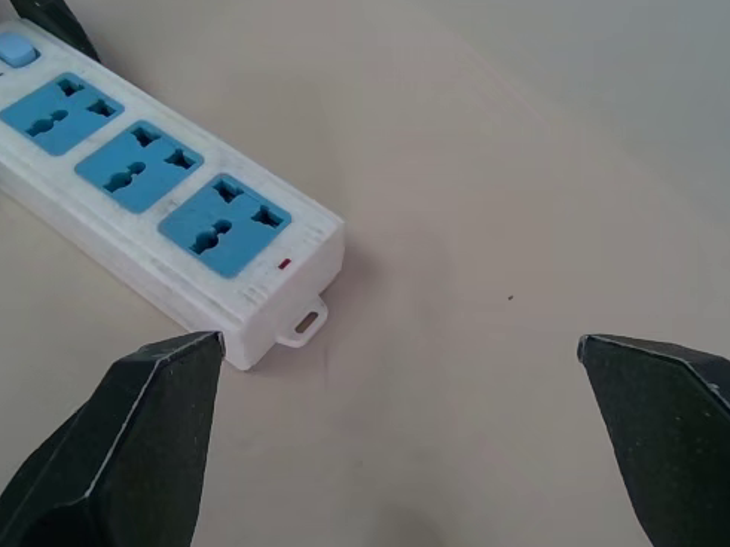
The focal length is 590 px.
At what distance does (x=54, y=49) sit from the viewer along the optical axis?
23.5 centimetres

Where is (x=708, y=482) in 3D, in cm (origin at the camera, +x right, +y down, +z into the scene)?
(4.1, 2.5, 7.0)

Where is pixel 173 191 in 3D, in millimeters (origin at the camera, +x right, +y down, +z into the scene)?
(-65, -28, 197)

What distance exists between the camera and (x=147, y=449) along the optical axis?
68 mm

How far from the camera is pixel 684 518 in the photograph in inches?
2.91

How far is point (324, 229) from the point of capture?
0.194 metres

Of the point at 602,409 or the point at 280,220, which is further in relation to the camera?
the point at 280,220

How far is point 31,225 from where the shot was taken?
22.1 centimetres

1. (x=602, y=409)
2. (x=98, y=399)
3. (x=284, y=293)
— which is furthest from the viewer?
(x=284, y=293)

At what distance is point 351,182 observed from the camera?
25.1cm

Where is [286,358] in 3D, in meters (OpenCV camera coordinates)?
(-0.027, 0.030, 0.202)

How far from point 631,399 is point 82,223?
173 mm

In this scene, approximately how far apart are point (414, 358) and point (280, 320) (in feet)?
0.161

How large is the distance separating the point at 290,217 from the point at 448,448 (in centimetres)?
9.1

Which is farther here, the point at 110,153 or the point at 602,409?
the point at 110,153

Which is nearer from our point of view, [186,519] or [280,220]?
[186,519]

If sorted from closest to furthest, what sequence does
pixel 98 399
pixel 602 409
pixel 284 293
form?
pixel 98 399, pixel 602 409, pixel 284 293

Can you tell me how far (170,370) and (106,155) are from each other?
0.151m

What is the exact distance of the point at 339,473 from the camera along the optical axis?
0.180 meters

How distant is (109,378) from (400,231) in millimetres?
176

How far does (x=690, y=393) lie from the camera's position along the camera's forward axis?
2.86 inches

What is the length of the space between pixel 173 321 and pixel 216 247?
0.037 meters

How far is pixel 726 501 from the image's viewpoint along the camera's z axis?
67mm
